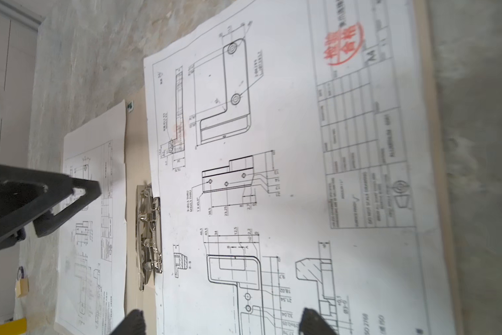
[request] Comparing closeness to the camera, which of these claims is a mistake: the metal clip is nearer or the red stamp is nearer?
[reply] the metal clip is nearer
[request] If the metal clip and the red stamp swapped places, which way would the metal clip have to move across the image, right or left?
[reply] right
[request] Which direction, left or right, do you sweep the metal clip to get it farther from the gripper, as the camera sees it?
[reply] left
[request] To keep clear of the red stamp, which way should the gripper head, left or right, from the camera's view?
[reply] left
